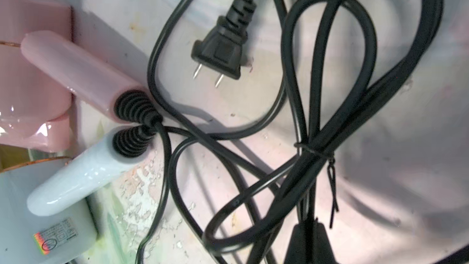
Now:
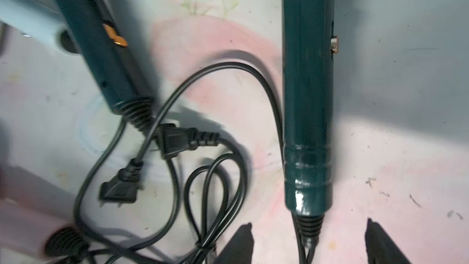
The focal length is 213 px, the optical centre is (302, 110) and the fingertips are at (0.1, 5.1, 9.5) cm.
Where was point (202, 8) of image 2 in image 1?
out of view
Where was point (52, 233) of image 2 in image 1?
[123, 91]
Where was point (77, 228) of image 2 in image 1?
[150, 96]
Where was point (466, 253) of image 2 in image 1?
out of view
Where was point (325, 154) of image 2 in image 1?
out of view
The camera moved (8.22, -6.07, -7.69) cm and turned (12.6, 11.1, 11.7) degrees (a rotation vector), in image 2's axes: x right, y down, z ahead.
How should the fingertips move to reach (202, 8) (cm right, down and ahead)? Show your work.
In image 1: out of view, so can't triangulate
Estimated depth ≈ 18.9 cm
Right of the camera ≈ -9.0 cm
Down from the camera ≈ -8.5 cm
From the fingertips = (right, down, depth) − fingertips = (-9.0, -8.5, 18.9) − (0.1, 5.1, 9.5) = (-9.1, -13.6, 9.4) cm
Would the fingertips close on that exact spot? no
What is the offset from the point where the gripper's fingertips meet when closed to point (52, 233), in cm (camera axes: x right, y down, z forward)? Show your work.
In image 1: (123, 91)
Lens distortion: small, but non-square pixels can throw off triangulation
Estimated depth ≈ 20.1 cm
Right of the camera ≈ -23.8 cm
Down from the camera ≈ 10.8 cm
From the fingertips = (right, down, depth) − fingertips = (-23.8, 10.8, 20.1) − (0.1, 5.1, 9.5) = (-23.9, 5.7, 10.6) cm
Would the fingertips close on that exact spot? no
